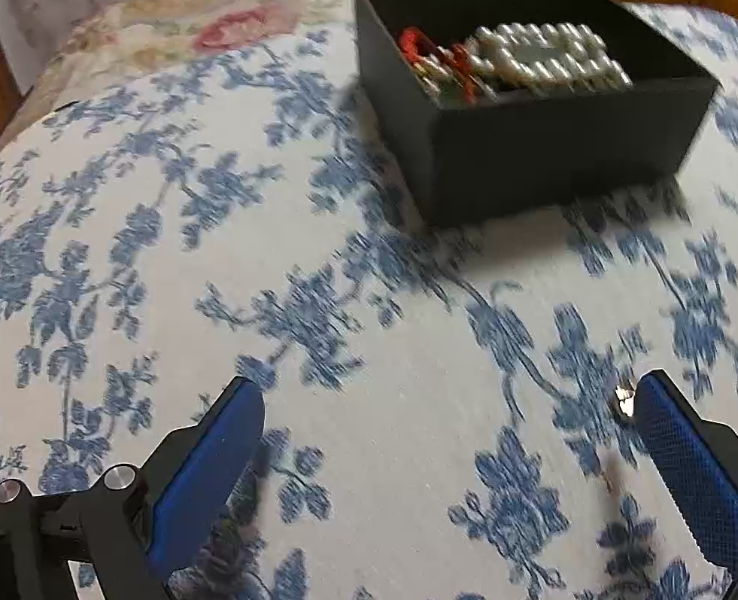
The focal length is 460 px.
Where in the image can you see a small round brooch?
(624, 403)

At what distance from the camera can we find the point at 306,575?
0.367 ft

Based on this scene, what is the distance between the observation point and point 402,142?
0.171 m

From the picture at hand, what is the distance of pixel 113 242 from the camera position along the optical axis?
18.3 centimetres

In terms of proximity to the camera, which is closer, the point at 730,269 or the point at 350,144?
the point at 730,269

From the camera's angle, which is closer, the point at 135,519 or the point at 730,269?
the point at 135,519

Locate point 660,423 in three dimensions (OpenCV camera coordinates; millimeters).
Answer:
(67, 32, 91)

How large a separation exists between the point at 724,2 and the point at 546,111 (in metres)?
1.480

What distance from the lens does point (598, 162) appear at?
156 millimetres

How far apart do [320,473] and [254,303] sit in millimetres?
64

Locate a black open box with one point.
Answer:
[557,147]

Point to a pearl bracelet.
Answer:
(549, 56)

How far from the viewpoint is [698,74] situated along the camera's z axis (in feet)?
0.460

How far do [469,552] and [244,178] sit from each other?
0.170 metres

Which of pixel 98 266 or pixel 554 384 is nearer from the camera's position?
pixel 554 384

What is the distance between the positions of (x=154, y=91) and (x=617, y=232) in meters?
0.275

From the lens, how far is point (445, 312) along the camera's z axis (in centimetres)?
15.3

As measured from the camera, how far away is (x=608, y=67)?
16.5 centimetres

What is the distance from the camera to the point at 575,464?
121mm

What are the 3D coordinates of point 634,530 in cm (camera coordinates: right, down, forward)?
(7.3, 7.0, 10.7)
